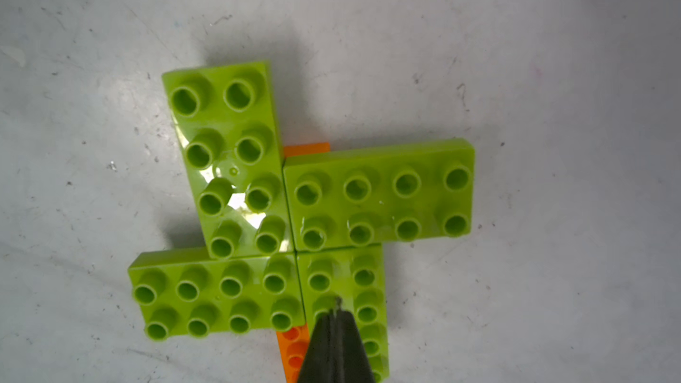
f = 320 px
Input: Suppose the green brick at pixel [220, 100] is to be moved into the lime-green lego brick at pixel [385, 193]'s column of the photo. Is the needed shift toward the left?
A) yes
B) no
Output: B
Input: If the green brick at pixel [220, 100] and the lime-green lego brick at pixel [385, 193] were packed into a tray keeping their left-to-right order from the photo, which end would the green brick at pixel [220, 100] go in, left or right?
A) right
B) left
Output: B
